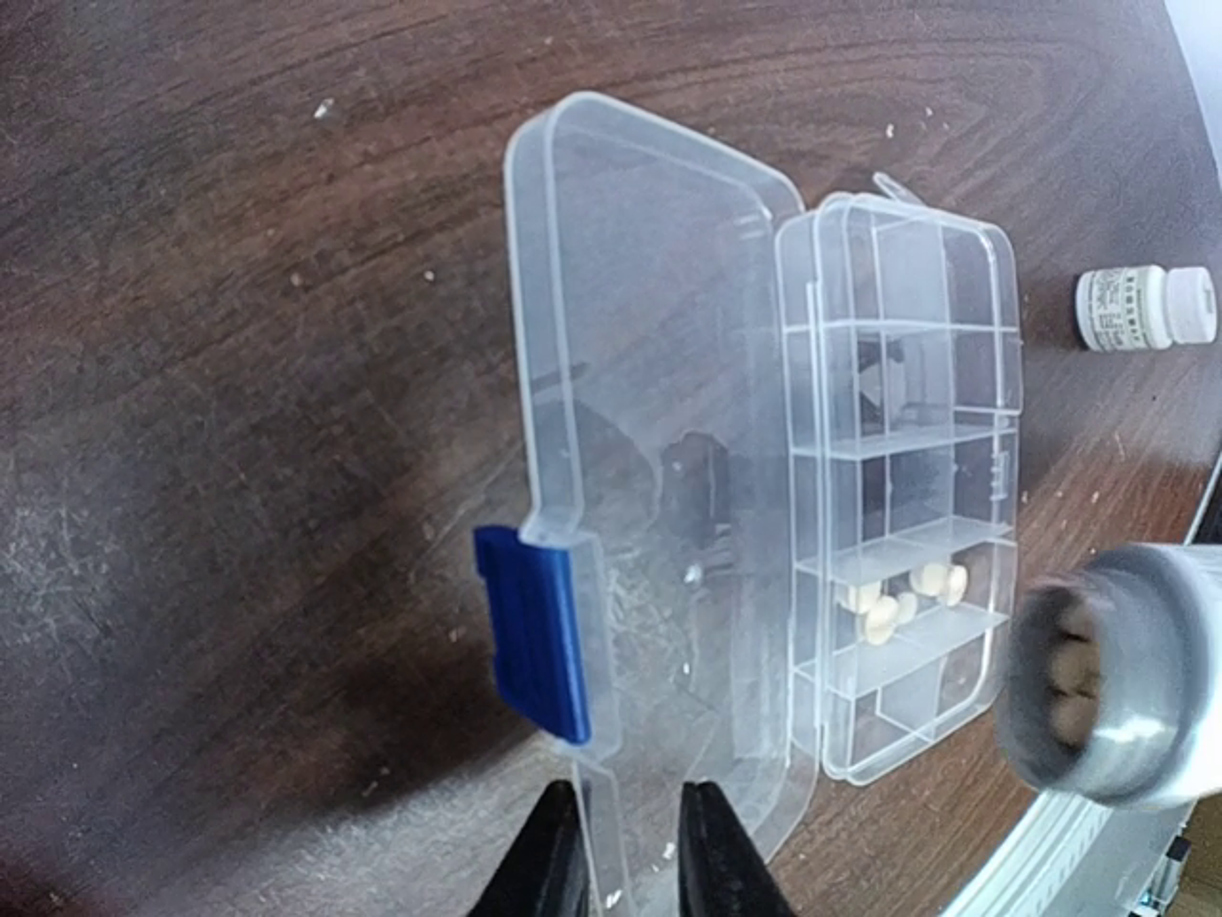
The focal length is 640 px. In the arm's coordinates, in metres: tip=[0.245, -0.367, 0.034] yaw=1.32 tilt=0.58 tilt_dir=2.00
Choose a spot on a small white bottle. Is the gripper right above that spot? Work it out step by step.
Small white bottle: at (1148, 306)
Where the gripper would land: (572, 745)
Error right in the picture ≈ 0.187 m
Error up in the picture ≈ 0.107 m
Picture right, in the arm's axes = (cos(yaw), sin(yaw)) = (cos(1.32), sin(1.32)) = (0.248, 0.969)
Picture up, in the arm's axes = (-sin(yaw), cos(yaw)) = (-0.969, 0.248)
Move = error right × picture right + error up × picture up = 0.187 × (0.248, 0.969) + 0.107 × (-0.969, 0.248) = (-0.057, 0.208) m
New position = tip + move = (0.245, -0.367) + (-0.057, 0.208) = (0.188, -0.159) m
Distance to move = √((-0.057)² + 0.208²) = 0.216 m
Lined up (within 0.02 m)? 0.216 ≥ 0.02, so no
